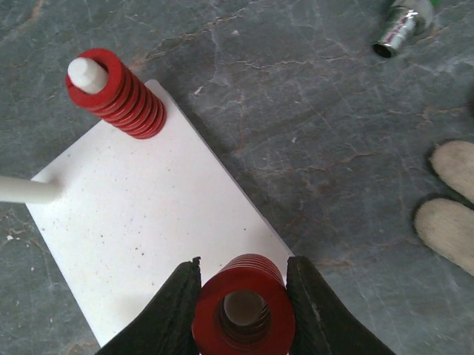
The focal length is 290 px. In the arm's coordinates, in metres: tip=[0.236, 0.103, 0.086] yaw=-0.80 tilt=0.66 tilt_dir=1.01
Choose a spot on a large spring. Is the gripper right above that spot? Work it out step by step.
Large spring: at (275, 310)
Going straight down, the gripper lands at: (237, 275)
Error right in the image ≈ 0.014 m
Error up in the image ≈ -0.006 m
Image right, in the arm's axes = (cos(yaw), sin(yaw)) = (cos(-0.80), sin(-0.80)) = (0.697, -0.717)
Image up, in the arm's axes = (-sin(yaw), cos(yaw)) = (0.717, 0.697)
Move = error right × image right + error up × image up = 0.014 × (0.697, -0.717) + (-0.006) × (0.717, 0.697) = (0.005, -0.014) m
New position = tip + move = (0.236, 0.103) + (0.005, -0.014) = (0.241, 0.089) m
Distance to move = √(0.005² + (-0.014)²) = 0.015 m
Lined up (within 0.02 m)? 0.015 < 0.02, so yes
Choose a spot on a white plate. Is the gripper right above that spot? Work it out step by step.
White plate: at (148, 244)
Going straight down, the gripper lands at: (237, 275)
Error right in the image ≈ -0.066 m
Error up in the image ≈ 0.005 m
Image right, in the arm's axes = (cos(yaw), sin(yaw)) = (cos(-0.80), sin(-0.80)) = (0.697, -0.717)
Image up, in the arm's axes = (-sin(yaw), cos(yaw)) = (0.717, 0.697)
Move = error right × image right + error up × image up = -0.066 × (0.697, -0.717) + 0.005 × (0.717, 0.697) = (-0.042, 0.051) m
New position = tip + move = (0.236, 0.103) + (-0.042, 0.051) = (0.194, 0.154) m
Distance to move = √((-0.042)² + 0.051²) = 0.066 m
Lined up (within 0.02 m)? 0.066 ≥ 0.02, so no
